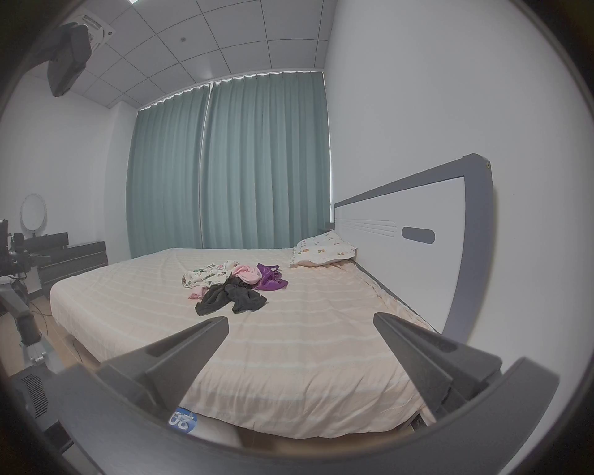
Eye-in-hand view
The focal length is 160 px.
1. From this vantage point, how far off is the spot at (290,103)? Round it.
~1.8 metres
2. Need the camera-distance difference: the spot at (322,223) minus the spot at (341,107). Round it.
~0.9 metres
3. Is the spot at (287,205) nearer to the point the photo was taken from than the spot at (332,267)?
No
